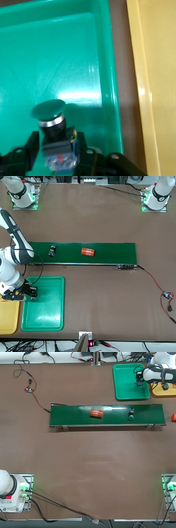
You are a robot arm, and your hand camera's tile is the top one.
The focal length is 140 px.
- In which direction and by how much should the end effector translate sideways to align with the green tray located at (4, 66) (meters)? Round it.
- It comes to 0.10 m to the left.
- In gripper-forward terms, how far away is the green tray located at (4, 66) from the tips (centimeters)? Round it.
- It's 10 cm.
